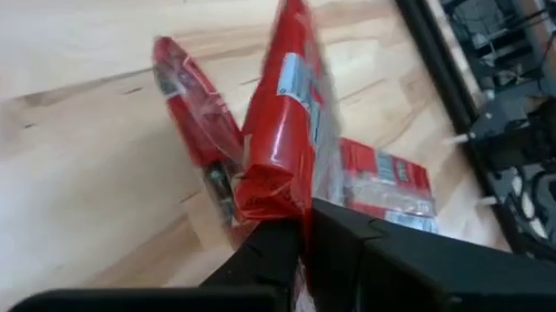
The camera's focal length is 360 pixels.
Operator: Which is farther from the spot the photo was taken from, pixel (366, 279) or pixel (198, 190)?
Robot: Pixel (198, 190).
Operator: So how far is pixel (259, 151) from pixel (318, 32)?
Robot: 330 mm.
Operator: I'd like the distance from the camera to pixel (358, 79).
Robot: 420 mm.
Operator: how far pixel (493, 197) from pixel (366, 279)
Robot: 605 mm.
Operator: pixel (318, 32) vs pixel (493, 197), which is further away
Robot: Pixel (493, 197).
